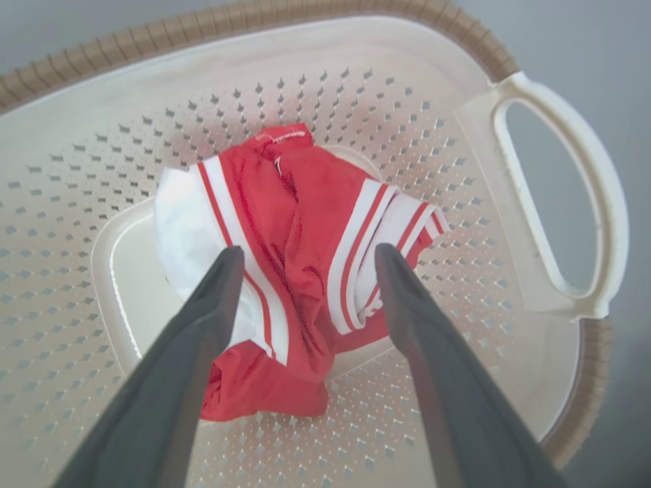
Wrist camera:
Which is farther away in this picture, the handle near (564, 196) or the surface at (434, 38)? Looks like the handle near (564, 196).
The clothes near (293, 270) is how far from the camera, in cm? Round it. Roughly 19 cm.
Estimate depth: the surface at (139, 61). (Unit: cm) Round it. I'd estimate 14 cm.
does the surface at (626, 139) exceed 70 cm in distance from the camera No.
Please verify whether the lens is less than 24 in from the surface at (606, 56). Yes.
